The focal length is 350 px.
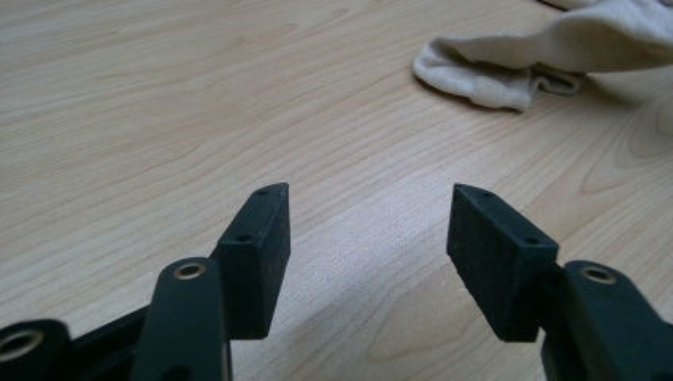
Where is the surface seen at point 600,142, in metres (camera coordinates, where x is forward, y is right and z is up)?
(0.185, 0.143, 0.026)

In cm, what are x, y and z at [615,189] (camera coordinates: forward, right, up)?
(16.4, 13.3, 0.1)

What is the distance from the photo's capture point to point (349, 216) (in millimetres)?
152

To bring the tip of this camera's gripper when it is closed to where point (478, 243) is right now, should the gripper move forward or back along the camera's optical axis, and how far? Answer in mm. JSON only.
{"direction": "back", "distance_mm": 29}

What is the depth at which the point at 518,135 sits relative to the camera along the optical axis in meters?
0.187

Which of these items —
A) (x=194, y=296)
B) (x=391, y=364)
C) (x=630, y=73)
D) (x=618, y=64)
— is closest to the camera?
(x=194, y=296)

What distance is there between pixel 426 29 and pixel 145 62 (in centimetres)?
20.3

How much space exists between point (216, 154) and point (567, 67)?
8.36 inches

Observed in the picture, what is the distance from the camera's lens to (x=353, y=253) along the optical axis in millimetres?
140

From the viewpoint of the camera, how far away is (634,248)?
143 millimetres

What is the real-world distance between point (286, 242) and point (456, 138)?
12.4cm

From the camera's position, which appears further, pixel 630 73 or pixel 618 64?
pixel 630 73

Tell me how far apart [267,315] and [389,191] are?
0.316 feet

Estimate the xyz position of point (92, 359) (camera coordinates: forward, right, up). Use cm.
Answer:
(5.9, -4.2, -2.9)

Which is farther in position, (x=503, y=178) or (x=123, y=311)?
(x=503, y=178)

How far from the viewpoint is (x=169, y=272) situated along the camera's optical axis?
2.63 inches

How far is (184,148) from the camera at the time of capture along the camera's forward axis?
0.177 meters

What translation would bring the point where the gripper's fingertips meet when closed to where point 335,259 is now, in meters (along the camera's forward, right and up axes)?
(0.025, -0.010, -0.020)

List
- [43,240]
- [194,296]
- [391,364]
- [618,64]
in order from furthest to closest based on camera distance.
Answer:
[618,64]
[43,240]
[391,364]
[194,296]

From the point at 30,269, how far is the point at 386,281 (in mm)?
138

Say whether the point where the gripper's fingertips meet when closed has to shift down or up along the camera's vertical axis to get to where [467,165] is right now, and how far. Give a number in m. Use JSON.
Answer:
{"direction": "up", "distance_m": 0.020}

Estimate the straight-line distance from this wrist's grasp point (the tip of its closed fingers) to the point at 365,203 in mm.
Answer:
43

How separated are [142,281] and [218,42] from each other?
0.601 ft

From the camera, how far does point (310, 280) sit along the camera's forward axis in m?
0.133

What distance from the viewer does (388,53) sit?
0.789 ft

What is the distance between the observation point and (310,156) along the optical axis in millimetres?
175

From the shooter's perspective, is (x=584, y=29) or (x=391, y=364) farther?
(x=584, y=29)
